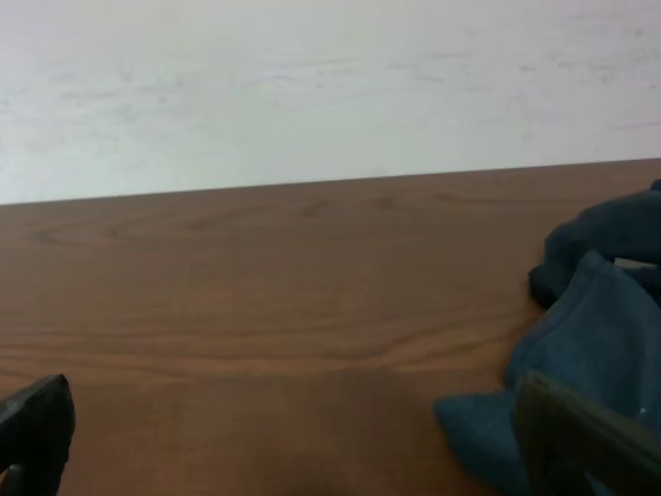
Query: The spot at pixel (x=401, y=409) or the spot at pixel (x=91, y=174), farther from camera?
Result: The spot at pixel (x=91, y=174).
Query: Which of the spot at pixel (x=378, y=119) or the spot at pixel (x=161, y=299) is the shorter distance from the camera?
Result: The spot at pixel (x=161, y=299).
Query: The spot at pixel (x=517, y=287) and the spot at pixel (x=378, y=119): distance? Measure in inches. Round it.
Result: Around 11 inches.
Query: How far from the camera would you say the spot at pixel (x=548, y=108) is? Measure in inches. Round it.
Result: Around 23 inches.
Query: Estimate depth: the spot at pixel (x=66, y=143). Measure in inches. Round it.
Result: Around 22 inches.
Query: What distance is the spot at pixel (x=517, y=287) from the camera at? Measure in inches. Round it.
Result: Around 16 inches.
